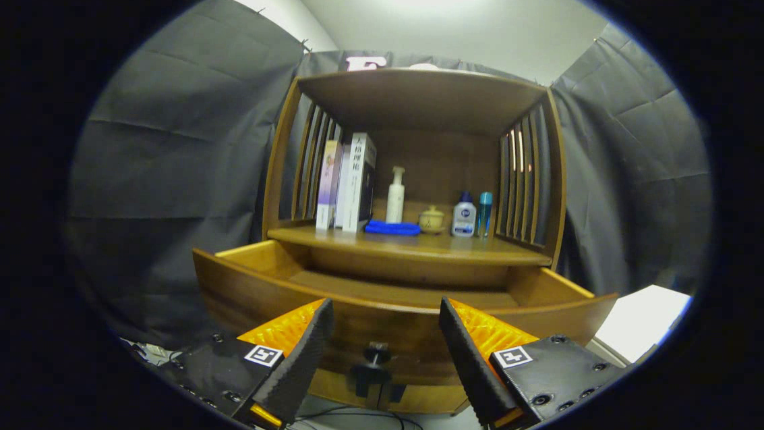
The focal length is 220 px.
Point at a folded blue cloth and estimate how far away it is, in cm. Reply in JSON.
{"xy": [392, 228], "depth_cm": 52.6}
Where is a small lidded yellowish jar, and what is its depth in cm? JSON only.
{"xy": [431, 219], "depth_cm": 58.3}
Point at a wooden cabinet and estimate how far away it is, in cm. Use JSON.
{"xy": [421, 165], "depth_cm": 67.8}
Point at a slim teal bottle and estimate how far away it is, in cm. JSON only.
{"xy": [485, 212], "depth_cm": 56.9}
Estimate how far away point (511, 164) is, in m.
0.538
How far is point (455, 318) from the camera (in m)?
0.110
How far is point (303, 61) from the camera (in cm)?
99.3
